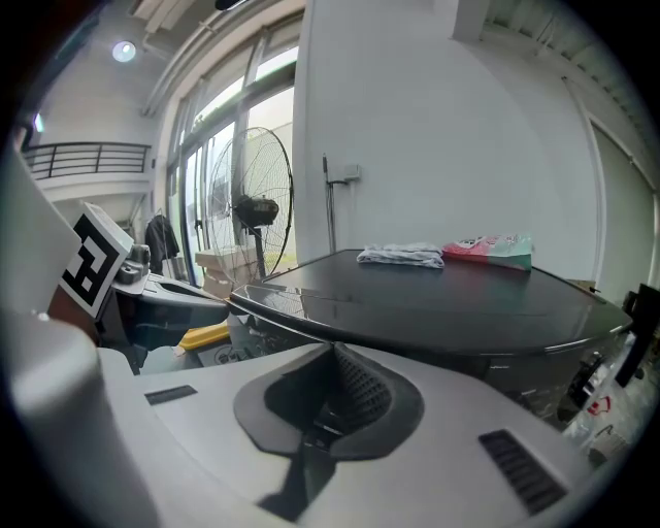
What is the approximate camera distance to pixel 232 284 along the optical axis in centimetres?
105.6

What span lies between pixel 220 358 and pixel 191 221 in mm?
2598

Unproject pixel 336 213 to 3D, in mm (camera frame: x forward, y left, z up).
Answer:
(866, -31, 295)

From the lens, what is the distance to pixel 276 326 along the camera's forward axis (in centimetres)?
14.1

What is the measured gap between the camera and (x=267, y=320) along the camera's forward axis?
5.79 inches

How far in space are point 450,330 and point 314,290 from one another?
15.2cm

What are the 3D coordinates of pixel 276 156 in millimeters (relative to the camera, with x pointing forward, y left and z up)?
(1261, 517, 1040)

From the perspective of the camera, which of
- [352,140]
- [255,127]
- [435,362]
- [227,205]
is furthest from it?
[227,205]

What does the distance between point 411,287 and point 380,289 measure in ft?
0.14

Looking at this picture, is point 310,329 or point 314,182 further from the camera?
point 314,182

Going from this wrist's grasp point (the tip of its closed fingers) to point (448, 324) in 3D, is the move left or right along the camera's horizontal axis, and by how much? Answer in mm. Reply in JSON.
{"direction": "right", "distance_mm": 112}

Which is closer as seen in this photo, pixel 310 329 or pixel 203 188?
pixel 310 329

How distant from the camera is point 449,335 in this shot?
0.11m

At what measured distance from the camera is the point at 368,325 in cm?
12.5

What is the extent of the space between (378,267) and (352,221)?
59.9cm

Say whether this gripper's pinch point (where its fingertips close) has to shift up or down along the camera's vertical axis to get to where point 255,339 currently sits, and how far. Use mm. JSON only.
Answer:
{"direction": "down", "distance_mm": 31}

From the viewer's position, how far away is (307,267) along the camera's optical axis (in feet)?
1.07

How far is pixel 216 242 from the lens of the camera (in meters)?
1.84

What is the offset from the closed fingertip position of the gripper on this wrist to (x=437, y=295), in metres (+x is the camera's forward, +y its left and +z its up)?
(0.047, -0.126, 0.019)

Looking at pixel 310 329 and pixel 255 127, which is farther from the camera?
pixel 255 127

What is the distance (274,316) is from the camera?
144 millimetres

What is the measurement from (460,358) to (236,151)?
2.26m

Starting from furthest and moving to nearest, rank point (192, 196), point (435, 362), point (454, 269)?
point (192, 196)
point (454, 269)
point (435, 362)

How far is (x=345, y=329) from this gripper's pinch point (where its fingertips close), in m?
0.03

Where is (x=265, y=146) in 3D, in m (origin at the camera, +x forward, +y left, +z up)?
(1.289, 0.667, 1.205)

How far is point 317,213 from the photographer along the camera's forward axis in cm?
89.8

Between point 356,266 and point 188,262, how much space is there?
326.6 centimetres
